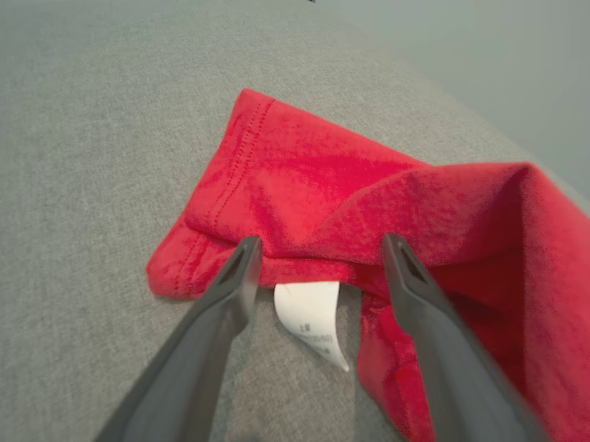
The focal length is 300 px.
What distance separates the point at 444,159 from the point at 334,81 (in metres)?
0.116

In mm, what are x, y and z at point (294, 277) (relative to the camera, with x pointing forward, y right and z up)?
(118, 0, -22)

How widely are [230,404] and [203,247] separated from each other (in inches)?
2.50

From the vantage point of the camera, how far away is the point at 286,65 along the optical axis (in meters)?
0.264

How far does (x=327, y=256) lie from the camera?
116 mm

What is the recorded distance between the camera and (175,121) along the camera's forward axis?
0.661 feet

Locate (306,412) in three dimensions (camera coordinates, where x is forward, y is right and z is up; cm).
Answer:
(10.7, 0.4, -6.9)

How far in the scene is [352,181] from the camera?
0.139 meters

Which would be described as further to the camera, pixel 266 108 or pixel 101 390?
pixel 266 108

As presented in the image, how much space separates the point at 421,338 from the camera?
73mm

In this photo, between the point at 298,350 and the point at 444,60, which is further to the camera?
the point at 444,60

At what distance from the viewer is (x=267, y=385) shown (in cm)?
11.2

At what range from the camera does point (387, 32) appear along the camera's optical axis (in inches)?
26.67

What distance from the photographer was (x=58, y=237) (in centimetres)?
14.6

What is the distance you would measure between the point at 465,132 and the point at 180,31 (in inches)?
11.04

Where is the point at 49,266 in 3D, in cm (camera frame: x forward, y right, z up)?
(13.8, -11.0, -2.0)

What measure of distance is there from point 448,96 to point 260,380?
0.303 metres

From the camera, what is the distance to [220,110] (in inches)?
8.39

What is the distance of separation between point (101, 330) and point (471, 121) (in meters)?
0.303

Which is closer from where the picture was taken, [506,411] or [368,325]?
[506,411]

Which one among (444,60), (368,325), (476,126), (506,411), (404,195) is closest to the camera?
(506,411)

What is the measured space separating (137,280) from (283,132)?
0.316 feet

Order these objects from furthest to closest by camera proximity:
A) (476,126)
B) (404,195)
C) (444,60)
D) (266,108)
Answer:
(444,60) > (476,126) > (266,108) > (404,195)
